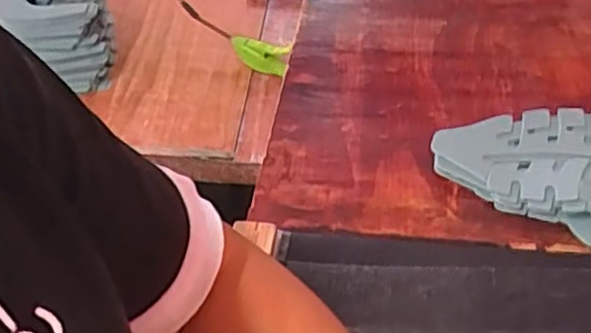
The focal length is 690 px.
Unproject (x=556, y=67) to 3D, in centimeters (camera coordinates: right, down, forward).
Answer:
(24.7, -9.3, 63.8)

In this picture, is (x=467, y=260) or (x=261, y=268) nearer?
(x=261, y=268)

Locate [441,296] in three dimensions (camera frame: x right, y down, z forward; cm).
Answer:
(10.4, 9.2, 48.8)

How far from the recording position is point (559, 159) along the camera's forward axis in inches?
21.82

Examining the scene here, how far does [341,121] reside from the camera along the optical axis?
62.8 cm

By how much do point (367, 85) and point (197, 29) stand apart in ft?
1.461

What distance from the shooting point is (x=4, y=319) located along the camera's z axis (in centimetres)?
20.8

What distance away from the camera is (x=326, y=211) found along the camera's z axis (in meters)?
0.558

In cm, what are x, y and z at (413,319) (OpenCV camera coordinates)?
(8.3, 10.6, 48.1)

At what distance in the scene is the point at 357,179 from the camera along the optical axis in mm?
577

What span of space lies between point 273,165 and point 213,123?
0.351 meters

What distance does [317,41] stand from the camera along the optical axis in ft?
2.325

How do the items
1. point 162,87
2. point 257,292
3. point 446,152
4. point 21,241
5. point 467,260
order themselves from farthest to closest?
point 162,87
point 446,152
point 467,260
point 257,292
point 21,241

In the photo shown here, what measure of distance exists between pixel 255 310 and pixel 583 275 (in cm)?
26.8

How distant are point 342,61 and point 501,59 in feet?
0.507

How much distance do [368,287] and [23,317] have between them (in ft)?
1.050

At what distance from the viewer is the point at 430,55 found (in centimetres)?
67.9

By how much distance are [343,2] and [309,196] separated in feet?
0.893

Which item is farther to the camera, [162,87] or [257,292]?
[162,87]

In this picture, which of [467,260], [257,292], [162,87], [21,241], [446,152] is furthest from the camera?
[162,87]

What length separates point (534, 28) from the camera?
0.694 metres

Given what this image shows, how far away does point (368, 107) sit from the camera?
0.634m

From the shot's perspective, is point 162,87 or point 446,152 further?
point 162,87
